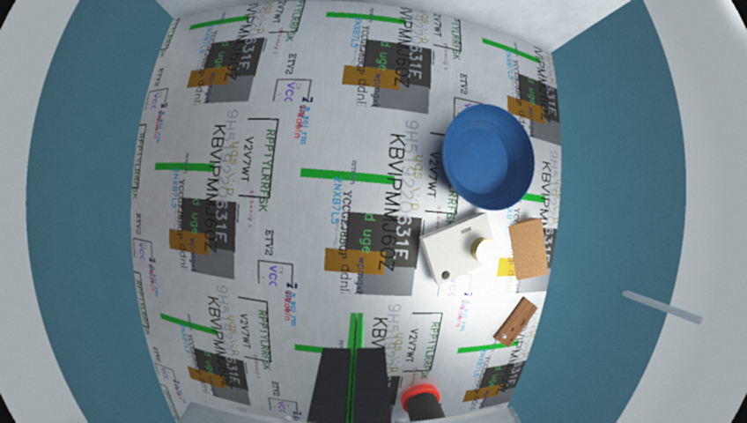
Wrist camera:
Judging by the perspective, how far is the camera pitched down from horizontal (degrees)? 84 degrees
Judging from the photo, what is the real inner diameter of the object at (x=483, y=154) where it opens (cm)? 18.5 cm
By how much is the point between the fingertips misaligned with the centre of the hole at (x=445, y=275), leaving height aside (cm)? 17.4 cm
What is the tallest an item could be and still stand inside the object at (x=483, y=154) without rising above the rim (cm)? 5.1 cm
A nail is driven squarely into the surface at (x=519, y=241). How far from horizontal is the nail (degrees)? 60 degrees
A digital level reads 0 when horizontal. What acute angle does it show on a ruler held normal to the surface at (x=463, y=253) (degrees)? 90 degrees
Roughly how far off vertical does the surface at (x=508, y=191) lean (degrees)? 37 degrees
